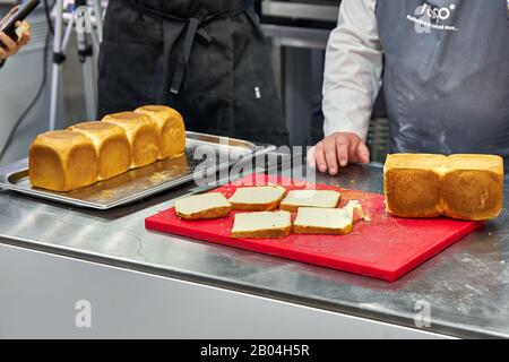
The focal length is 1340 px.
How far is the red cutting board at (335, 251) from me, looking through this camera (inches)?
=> roughly 83.1 in
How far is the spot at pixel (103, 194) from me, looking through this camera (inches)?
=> roughly 95.4 in
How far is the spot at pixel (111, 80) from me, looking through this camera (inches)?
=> roughly 130.1 in
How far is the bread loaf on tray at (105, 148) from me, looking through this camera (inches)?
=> roughly 98.5 in
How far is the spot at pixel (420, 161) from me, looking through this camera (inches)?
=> roughly 90.0 in
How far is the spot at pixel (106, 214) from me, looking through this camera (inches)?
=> roughly 92.5 in
